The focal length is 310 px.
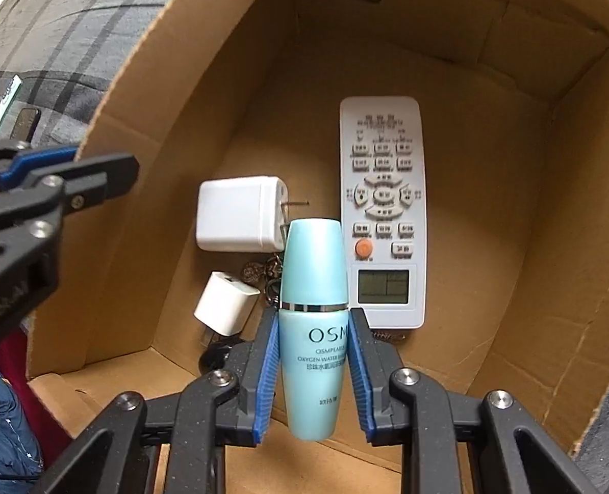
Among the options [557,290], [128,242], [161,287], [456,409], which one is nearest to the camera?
[456,409]

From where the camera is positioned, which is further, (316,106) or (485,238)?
(316,106)

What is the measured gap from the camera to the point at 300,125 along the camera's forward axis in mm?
194

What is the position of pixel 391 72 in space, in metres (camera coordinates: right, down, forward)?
(0.058, -0.118, 0.183)

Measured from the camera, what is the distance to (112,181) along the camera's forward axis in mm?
109

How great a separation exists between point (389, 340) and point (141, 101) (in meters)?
0.18

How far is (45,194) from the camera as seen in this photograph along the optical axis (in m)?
0.07

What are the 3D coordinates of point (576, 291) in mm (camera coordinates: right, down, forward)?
(114, 20, 94)

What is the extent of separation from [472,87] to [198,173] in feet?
0.63

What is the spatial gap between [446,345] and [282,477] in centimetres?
11.9

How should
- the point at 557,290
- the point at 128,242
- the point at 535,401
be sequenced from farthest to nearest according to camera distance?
1. the point at 128,242
2. the point at 557,290
3. the point at 535,401

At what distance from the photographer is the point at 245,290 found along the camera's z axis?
0.18 metres

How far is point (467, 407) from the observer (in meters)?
0.07

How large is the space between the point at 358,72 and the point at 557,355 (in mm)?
201

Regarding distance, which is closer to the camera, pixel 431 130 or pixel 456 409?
pixel 456 409

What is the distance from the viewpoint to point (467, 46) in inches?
6.10

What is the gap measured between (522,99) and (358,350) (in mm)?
203

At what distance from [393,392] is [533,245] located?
0.14 metres

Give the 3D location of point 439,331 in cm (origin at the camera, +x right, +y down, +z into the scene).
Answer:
(7.9, 5.0, 16.8)

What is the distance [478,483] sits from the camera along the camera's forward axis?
50 mm

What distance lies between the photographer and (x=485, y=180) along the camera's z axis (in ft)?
0.55

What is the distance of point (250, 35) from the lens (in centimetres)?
15.8

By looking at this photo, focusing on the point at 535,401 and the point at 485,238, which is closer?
the point at 535,401
